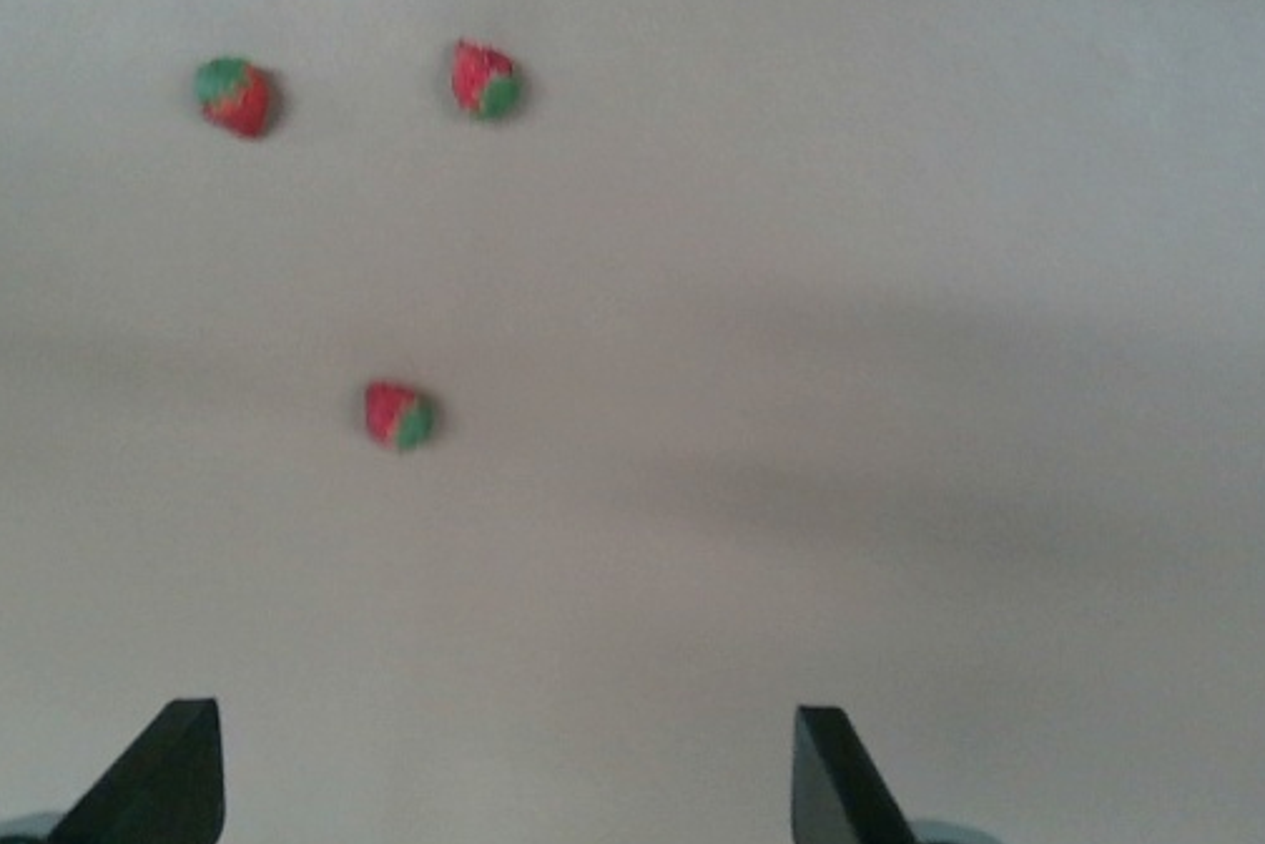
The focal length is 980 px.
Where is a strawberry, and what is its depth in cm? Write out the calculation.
Location: (232, 91)
Edge pixels: (233, 59), (233, 131)
Apparent size = 131 - 59 = 72 px
Real size: about 3.2 cm
Distance from the camera = focal length * real size / apparent size = 980 * 3.2 / 72 = 43.6 cm
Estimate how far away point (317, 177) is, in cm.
46.9
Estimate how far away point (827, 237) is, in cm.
47.6
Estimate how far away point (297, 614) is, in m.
0.538
